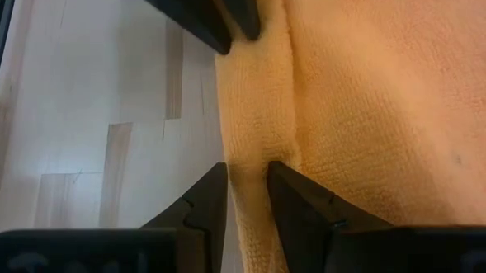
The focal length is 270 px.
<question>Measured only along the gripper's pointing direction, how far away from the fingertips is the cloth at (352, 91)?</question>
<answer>That'd be 0.6cm.</answer>
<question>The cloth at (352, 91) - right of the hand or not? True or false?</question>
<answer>true</answer>
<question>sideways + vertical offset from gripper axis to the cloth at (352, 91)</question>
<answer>It's 4.1cm to the right and 3.2cm up.</answer>
